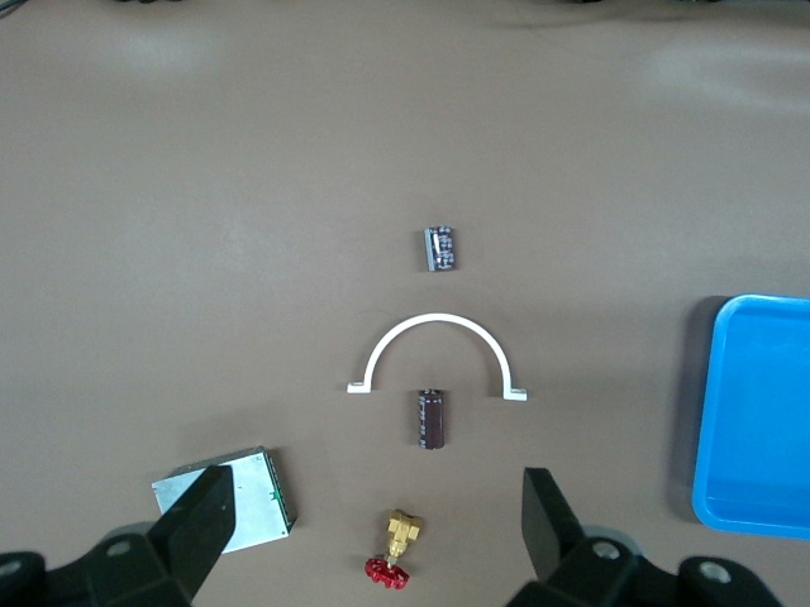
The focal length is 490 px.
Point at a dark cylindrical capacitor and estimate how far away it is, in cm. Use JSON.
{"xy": [433, 419], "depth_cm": 54.0}
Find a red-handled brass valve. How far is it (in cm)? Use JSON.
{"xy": [396, 551], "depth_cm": 54.8}
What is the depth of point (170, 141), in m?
0.553
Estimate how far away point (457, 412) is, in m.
0.564
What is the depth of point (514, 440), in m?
0.565
